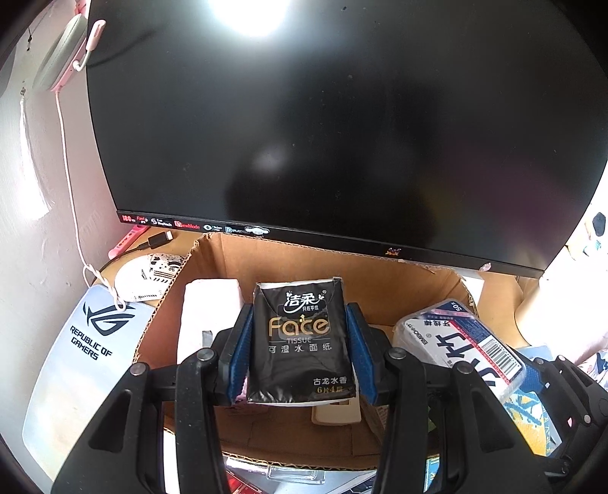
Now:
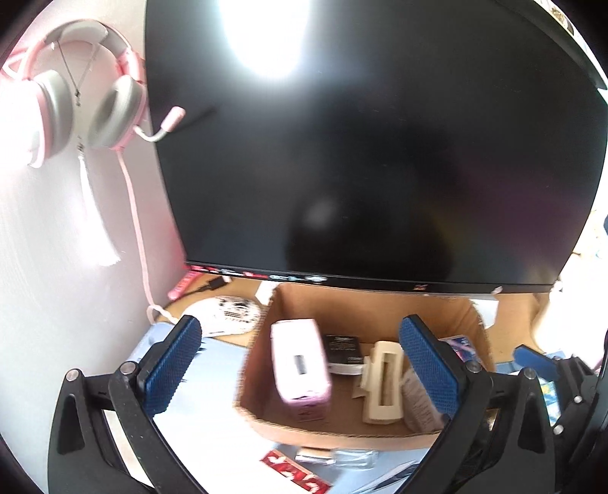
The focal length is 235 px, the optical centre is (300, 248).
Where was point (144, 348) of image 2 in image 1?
[80, 314]
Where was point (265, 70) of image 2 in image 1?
out of view
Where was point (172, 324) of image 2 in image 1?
[105, 286]
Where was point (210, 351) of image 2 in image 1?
[138, 318]
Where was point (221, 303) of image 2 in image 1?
[153, 261]
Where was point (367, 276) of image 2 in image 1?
[324, 231]
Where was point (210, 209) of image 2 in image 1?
[135, 142]
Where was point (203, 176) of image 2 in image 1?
[128, 103]
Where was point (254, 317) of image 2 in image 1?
hidden
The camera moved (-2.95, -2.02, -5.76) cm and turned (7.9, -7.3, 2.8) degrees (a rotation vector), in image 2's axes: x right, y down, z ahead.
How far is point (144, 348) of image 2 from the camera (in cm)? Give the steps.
In image 1: (80, 314)
Lens distortion: too large to triangulate
Estimated depth ≈ 27.3 cm
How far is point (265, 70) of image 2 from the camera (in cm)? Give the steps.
In image 1: out of view, so can't triangulate
Estimated depth ≈ 14.4 cm
